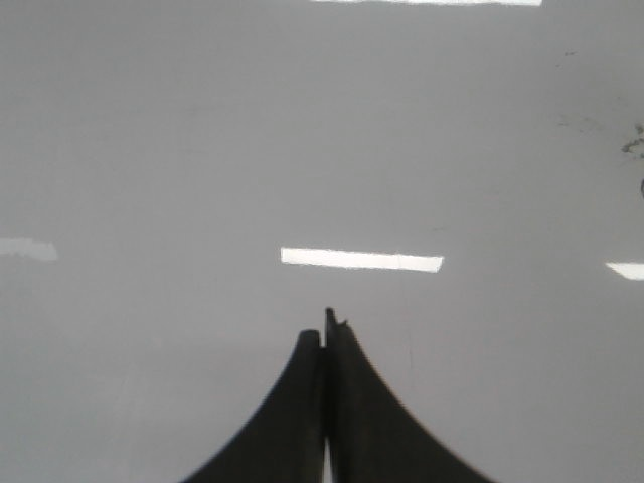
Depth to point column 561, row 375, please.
34.7 cm

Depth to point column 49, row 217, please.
37.9 cm

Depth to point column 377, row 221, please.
36.9 cm

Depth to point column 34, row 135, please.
39.2 cm

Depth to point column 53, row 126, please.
39.3 cm

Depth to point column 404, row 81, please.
39.0 cm

